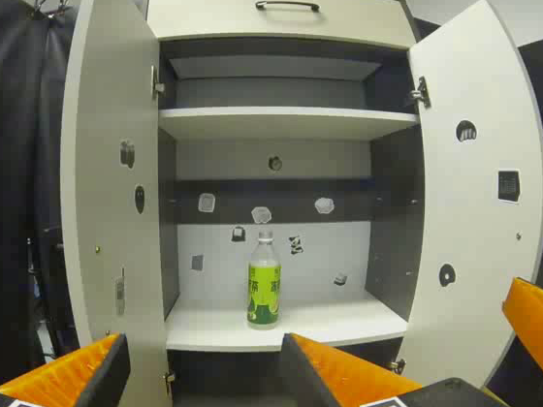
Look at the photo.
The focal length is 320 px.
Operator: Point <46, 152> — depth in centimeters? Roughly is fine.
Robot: 67
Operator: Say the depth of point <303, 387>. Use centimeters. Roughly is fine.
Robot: 11
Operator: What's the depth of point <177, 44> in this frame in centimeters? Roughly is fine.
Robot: 45
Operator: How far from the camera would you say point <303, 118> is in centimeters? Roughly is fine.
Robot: 52
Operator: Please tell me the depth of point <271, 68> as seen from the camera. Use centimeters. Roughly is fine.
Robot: 64
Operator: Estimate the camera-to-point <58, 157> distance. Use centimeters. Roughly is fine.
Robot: 69
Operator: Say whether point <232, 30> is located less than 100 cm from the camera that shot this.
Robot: yes
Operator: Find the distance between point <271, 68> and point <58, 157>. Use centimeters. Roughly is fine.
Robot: 62
